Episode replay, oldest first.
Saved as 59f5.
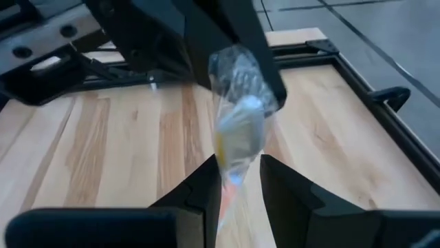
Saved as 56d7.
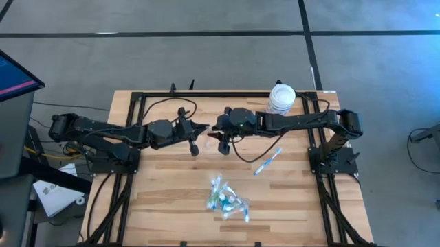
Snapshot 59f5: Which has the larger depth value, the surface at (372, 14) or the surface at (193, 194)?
the surface at (372, 14)

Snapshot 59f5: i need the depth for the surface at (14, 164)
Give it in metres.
roughly 0.365 metres

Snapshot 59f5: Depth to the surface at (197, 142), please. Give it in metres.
roughly 0.388 metres

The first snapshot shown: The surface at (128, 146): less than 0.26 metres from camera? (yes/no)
no

